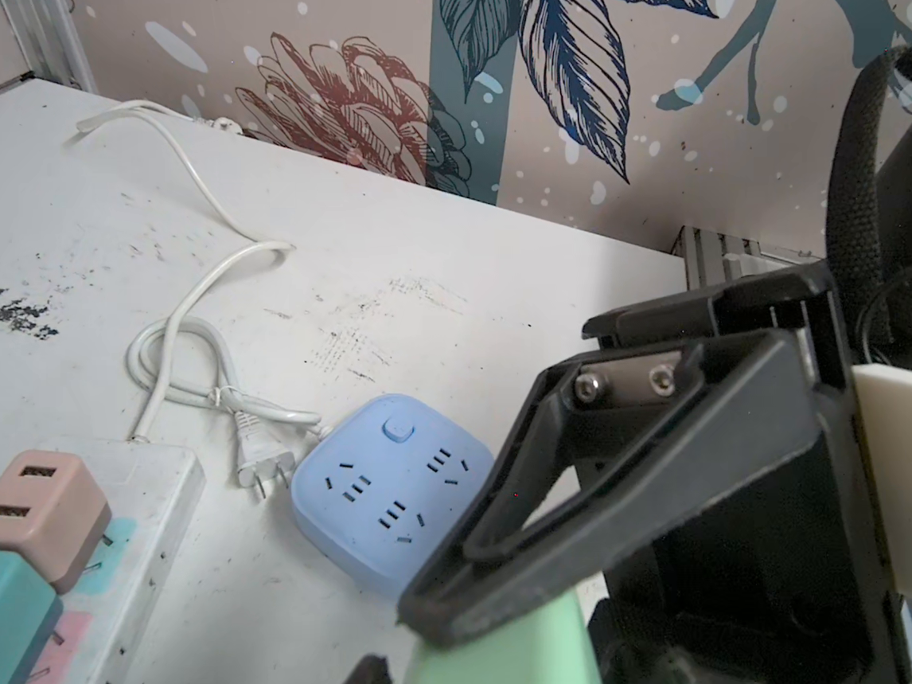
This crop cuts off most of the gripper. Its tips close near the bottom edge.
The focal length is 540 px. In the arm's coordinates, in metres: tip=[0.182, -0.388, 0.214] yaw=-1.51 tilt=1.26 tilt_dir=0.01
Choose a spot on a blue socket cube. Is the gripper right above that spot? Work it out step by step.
Blue socket cube: at (390, 482)
Spot straight below the gripper: (516, 678)
Gap right in the picture ≈ -0.045 m
Gap up in the picture ≈ 0.144 m
Picture right, in the arm's axes = (cos(yaw), sin(yaw)) = (cos(-1.51), sin(-1.51)) = (0.061, -0.998)
Picture up, in the arm's axes = (-sin(yaw), cos(yaw)) = (0.998, 0.061)
Move = gap right × picture right + gap up × picture up = -0.045 × (0.061, -0.998) + 0.144 × (0.998, 0.061) = (0.141, 0.054) m
Goal = tip + move = (0.182, -0.388) + (0.141, 0.054) = (0.323, -0.334) m
Distance to move = √(0.141² + 0.054²) = 0.151 m
Lined up (within 0.02 m)? 0.151 ≥ 0.02, so no
